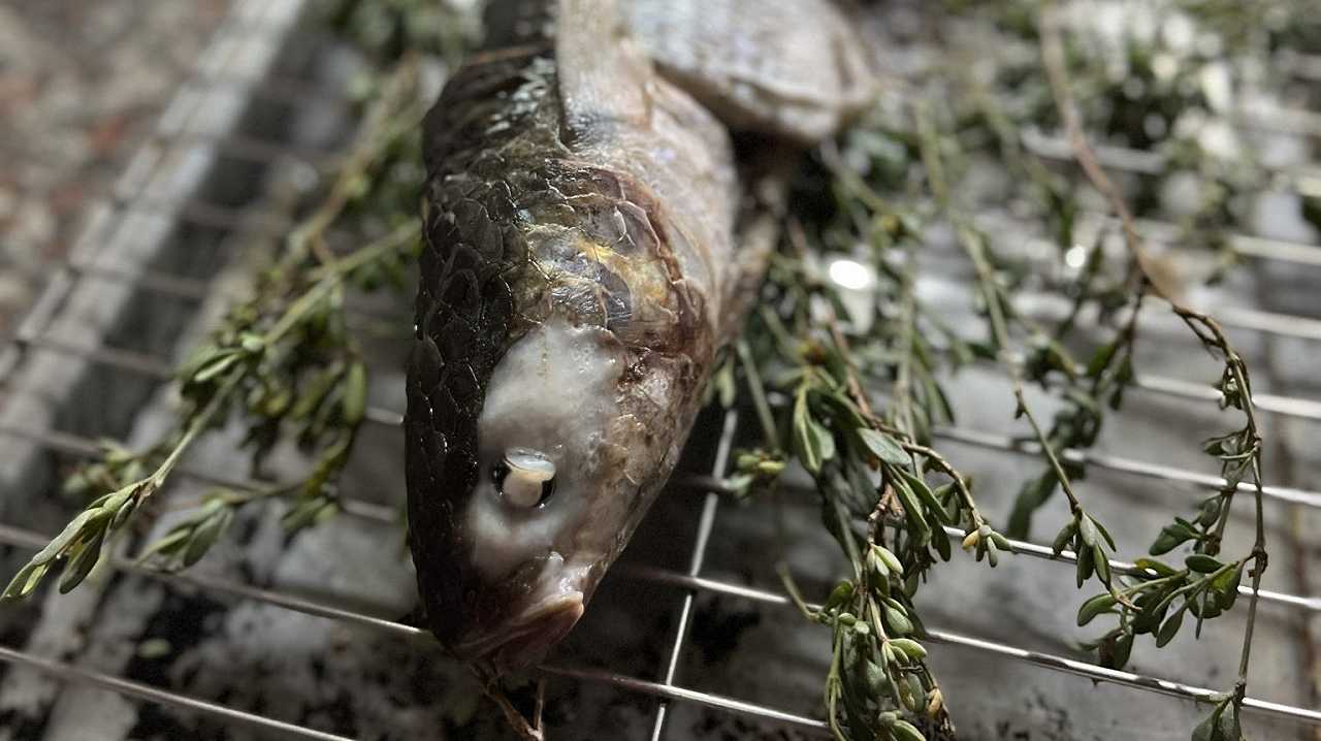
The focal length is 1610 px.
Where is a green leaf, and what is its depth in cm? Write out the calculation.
Pixel: (810, 438)
Edge pixels: (798, 392), (819, 472)
Size in pixels = sqrt((819 - 798)^2 + (472 - 392)^2) = 83 px
Physical size ≈ 1.5 cm
Depth = focal length * physical size / size in pixels = 1610 * 1.5 / 83 = 29.1 cm
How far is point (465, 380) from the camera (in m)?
0.263
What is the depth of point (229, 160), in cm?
41.7
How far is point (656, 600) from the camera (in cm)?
33.0
